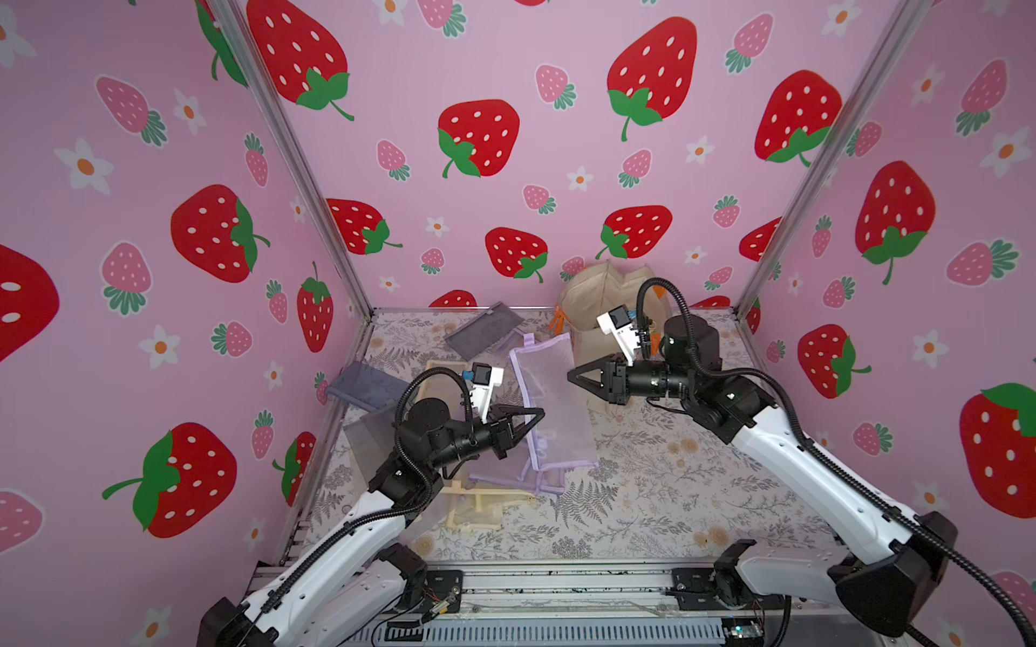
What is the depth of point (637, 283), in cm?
102.0
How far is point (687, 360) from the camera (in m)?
0.541
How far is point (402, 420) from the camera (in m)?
0.541
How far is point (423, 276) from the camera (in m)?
1.174
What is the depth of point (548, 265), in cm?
115.5
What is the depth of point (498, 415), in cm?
61.4
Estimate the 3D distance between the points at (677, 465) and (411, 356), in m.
0.759
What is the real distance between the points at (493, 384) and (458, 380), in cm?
5.7
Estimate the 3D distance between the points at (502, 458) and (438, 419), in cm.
12.4
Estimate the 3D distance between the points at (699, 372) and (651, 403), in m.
0.114
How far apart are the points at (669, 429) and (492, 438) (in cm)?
55.2
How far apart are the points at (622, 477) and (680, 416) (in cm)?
23.3
